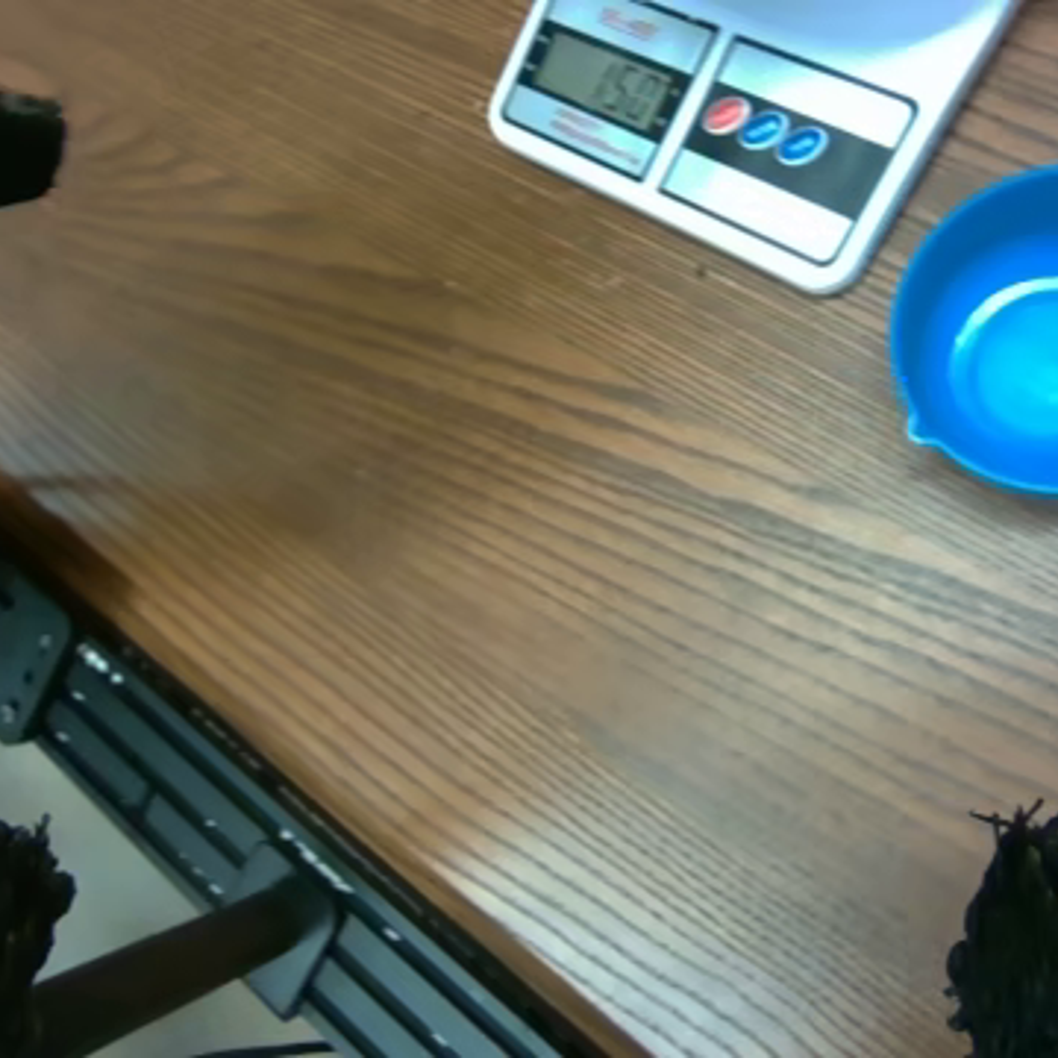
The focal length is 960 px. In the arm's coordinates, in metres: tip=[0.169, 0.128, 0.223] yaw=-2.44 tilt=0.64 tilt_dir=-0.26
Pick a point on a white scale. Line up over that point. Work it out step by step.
White scale: pixel (745, 116)
Going straight down, the gripper lands at: (808, 691)
Error right in the picture ≈ -0.015 m
Error up in the picture ≈ 0.190 m
Picture right, in the arm's axes = (cos(yaw), sin(yaw)) = (cos(-2.44), sin(-2.44)) = (-0.764, -0.645)
Picture up, in the arm's axes = (-sin(yaw), cos(yaw)) = (0.645, -0.764)
Move = error right × picture right + error up × picture up = -0.015 × (-0.764, -0.645) + 0.190 × (0.645, -0.764) = (0.134, -0.135) m
Goal = tip + move = (0.169, 0.128) + (0.134, -0.135) = (0.303, -0.007) m
Length of the move = √(0.134² + (-0.135)²) = 0.190 m
Lined up before the move (within 0.02 m)? 0.190 ≥ 0.02, so no
